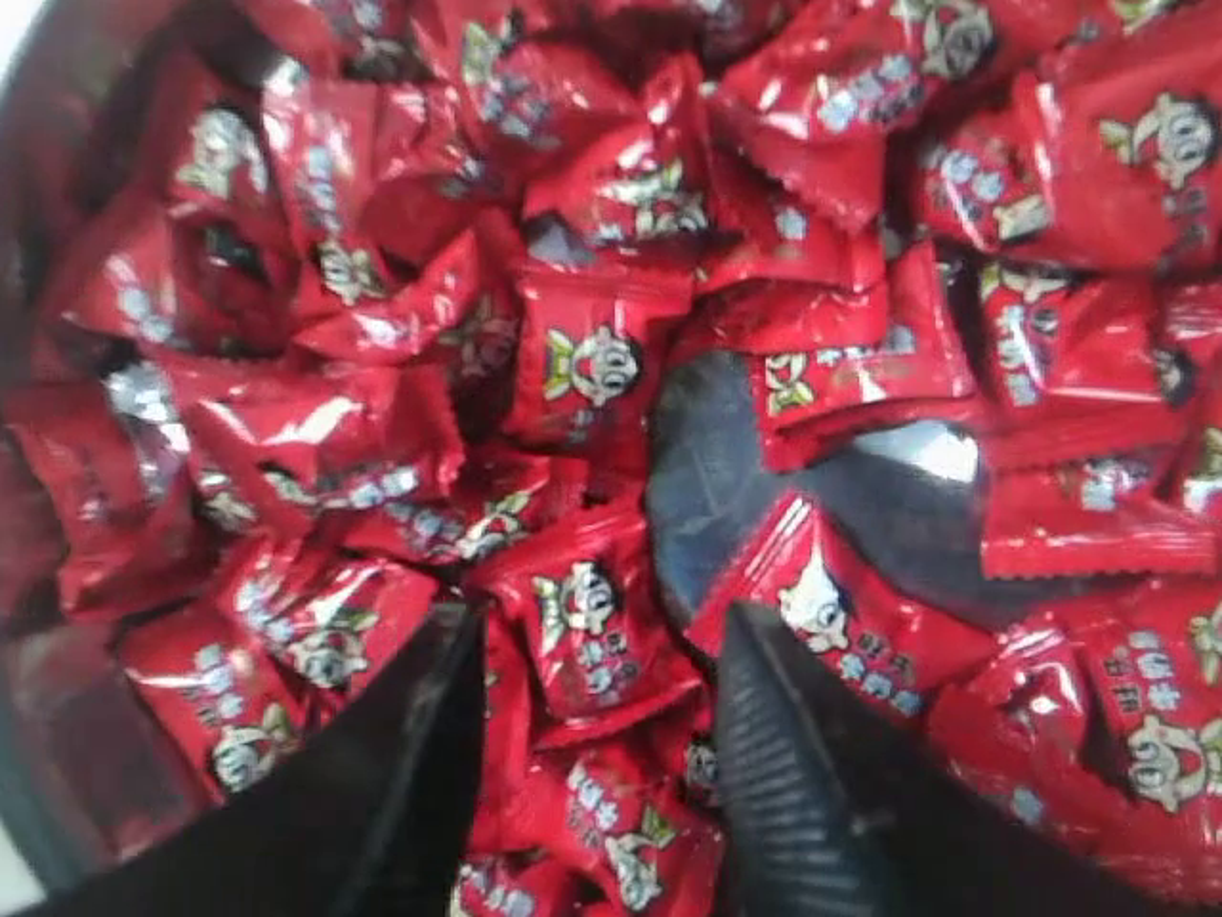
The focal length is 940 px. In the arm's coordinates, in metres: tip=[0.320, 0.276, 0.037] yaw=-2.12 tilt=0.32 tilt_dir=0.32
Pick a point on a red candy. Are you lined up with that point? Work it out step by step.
Red candy: pixel (205, 679)
Going straight down, the gripper lands at: (655, 577)
Error right in the picture ≈ -0.075 m
Error up in the picture ≈ -0.020 m
Picture right, in the arm's axes = (cos(yaw), sin(yaw)) = (cos(-2.12), sin(-2.12)) = (-0.522, -0.853)
Picture up, in the arm's axes = (-sin(yaw), cos(yaw)) = (0.853, -0.522)
Move = error right × picture right + error up × picture up = -0.075 × (-0.522, -0.853) + (-0.020) × (0.853, -0.522) = (0.022, 0.074) m
Goal = tip + move = (0.320, 0.276) + (0.022, 0.074) = (0.342, 0.350) m
Length of the move = √(0.022² + 0.074²) = 0.077 m
Lined up (within 0.02 m)? 0.077 ≥ 0.02, so no
